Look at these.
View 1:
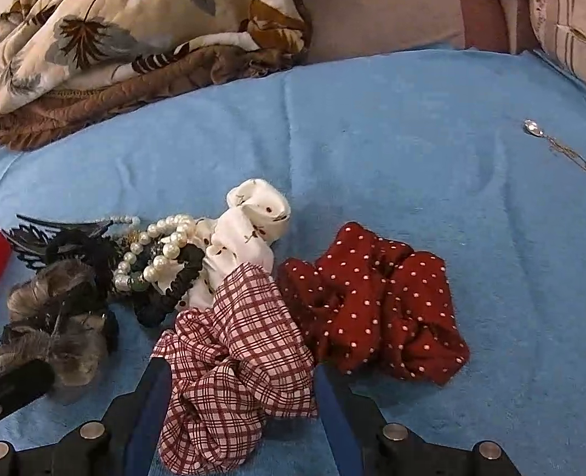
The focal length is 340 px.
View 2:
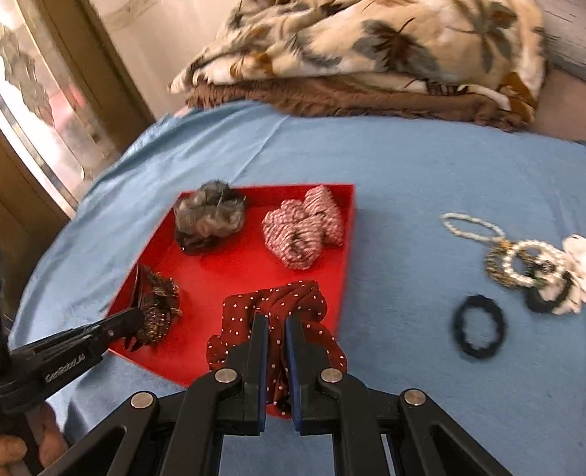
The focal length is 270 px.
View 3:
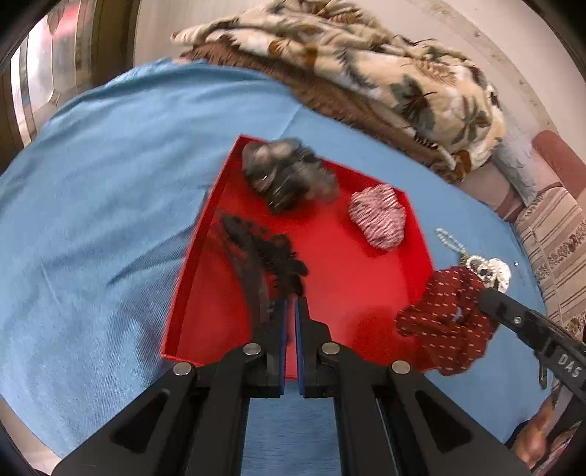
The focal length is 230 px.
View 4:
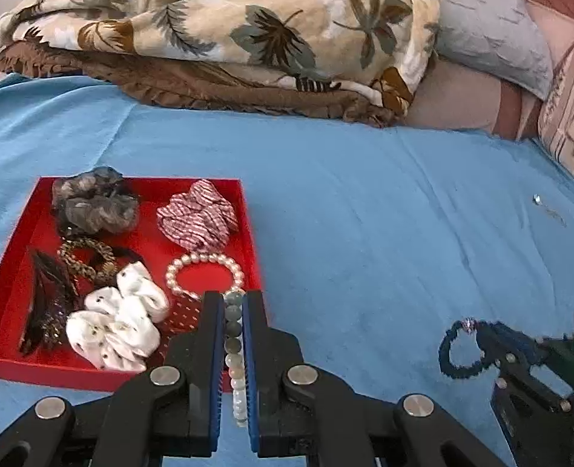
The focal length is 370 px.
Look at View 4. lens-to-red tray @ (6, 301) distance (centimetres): 26.3
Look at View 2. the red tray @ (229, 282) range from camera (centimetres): 27.8
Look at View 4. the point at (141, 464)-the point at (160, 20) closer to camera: point at (141, 464)
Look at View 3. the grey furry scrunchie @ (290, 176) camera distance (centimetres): 18.9
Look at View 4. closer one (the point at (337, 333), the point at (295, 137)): point at (337, 333)
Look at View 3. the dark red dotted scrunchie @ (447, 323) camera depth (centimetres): 12.4
